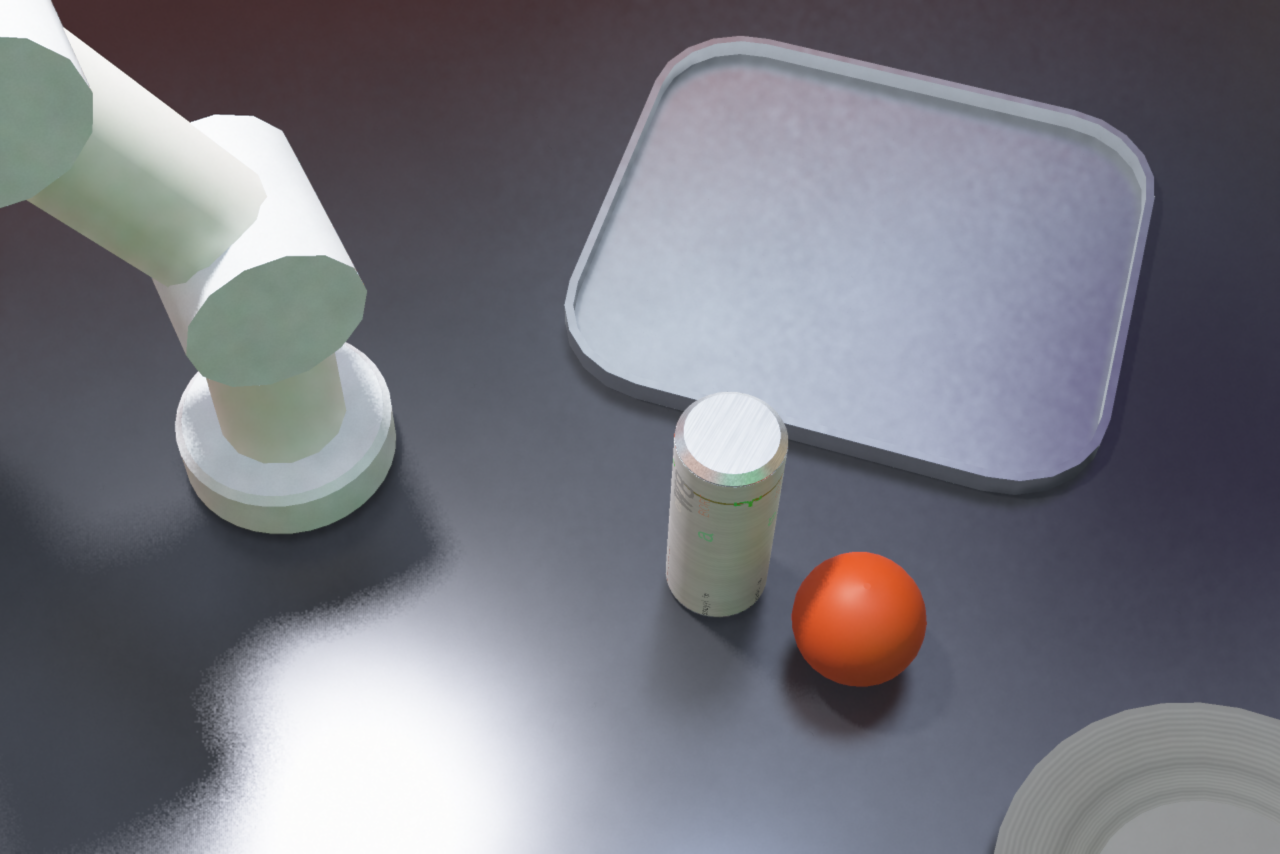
am i right that the can at <724, 502> is further from camera than the tray at <870, 262>
No.
How far from the camera would you say the ball at <859, 619> is in inches?
34.2
I'd like the distance from the camera to the spot at <743, 343>. (in inches)
40.8
